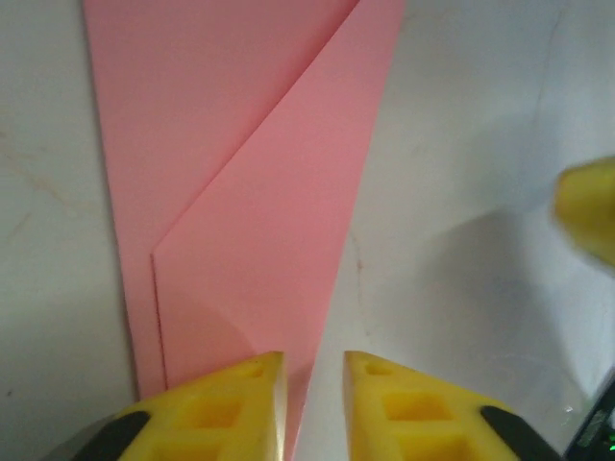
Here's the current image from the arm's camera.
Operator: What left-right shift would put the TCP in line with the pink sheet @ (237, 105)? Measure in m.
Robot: left: 0.018 meters
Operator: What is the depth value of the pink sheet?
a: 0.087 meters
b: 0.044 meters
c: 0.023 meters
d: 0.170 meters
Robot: a
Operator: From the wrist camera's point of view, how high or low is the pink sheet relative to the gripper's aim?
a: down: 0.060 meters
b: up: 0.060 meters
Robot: b
